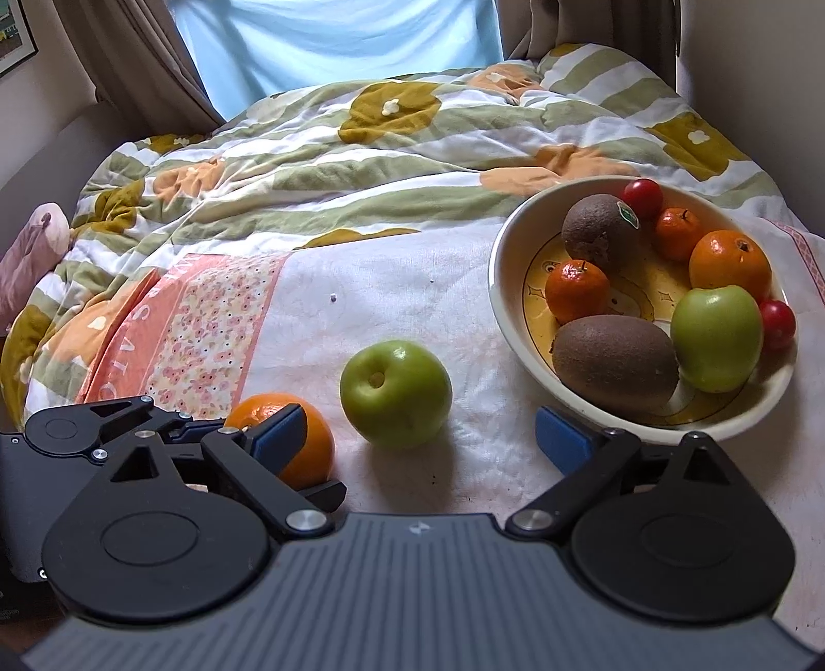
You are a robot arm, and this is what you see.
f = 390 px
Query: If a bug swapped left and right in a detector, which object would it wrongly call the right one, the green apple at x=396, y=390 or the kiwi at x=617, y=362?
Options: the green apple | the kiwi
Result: the green apple
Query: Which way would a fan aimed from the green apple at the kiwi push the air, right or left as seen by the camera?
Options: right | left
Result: right
